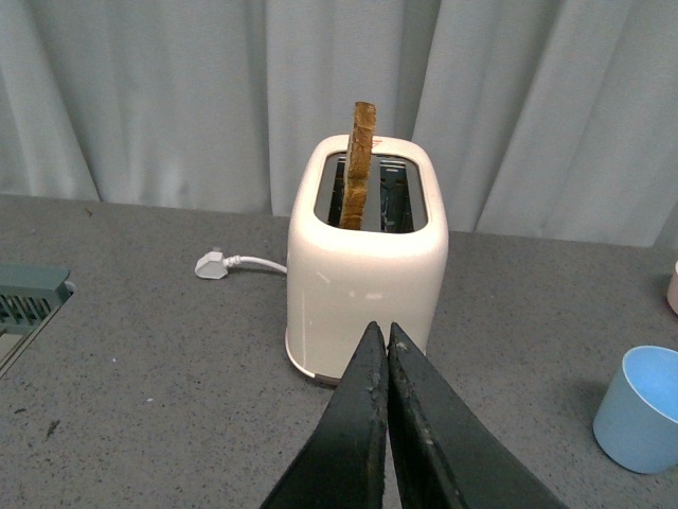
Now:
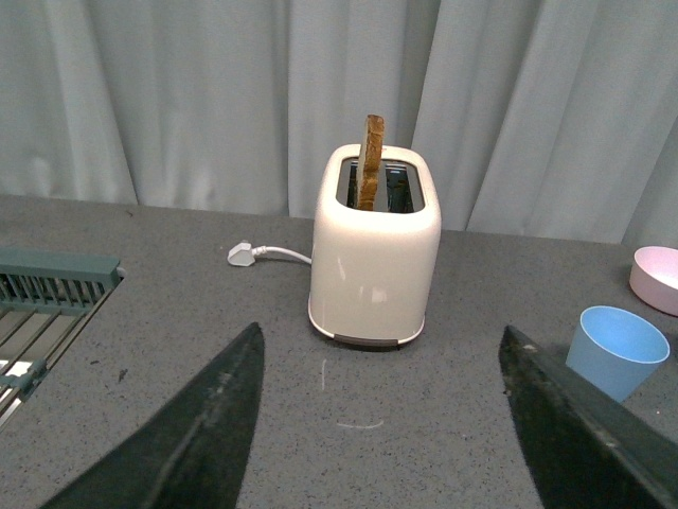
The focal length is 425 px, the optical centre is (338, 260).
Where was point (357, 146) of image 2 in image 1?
[345, 138]
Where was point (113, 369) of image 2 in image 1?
[42, 420]
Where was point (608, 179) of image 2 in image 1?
[643, 174]
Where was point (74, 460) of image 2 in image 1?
out of view
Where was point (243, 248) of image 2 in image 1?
[212, 259]
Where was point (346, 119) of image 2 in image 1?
[336, 103]
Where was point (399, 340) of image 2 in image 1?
hidden
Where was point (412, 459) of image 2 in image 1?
out of view
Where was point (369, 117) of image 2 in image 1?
[357, 105]
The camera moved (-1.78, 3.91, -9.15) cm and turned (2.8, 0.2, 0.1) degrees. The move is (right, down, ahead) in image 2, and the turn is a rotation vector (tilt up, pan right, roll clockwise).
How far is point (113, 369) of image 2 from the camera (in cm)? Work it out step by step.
In image 1: (42, 420)
Lens distortion: small
Corrected for the turn = (42, 420) rotated by (-2.8, -0.2, -0.1) degrees = (34, 445)
Parallax in x = 34 − 113 = -79 px
Pixels from centre = 34 − 338 = -304 px
Depth = (focal length × move right − pixels from centre × move ahead) ÷ parallax = (425 × (-1.78) − (-304) × (-9.15)) ÷ (-79) = (-756.5 − 2781.6) ÷ (-79) = -3538.1 ÷ (-79) = 44.8 cm
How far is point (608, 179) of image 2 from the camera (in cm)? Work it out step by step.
In image 1: (643, 174)
Lens distortion: small
Corrected for the turn = (643, 174) rotated by (-2.8, -0.2, -0.1) degrees = (638, 195)
Parallax in x = 638 − 608 = 30 px
Pixels from centre = 638 − 338 = 300 px
Depth = (focal length × move right − pixels from centre × move ahead) ÷ parallax = (425 × (-1.78) − 300 × (-9.15)) ÷ 30 = (-756.5 − (-2745)) ÷ 30 = 1988.5 ÷ 30 = 66.3 cm
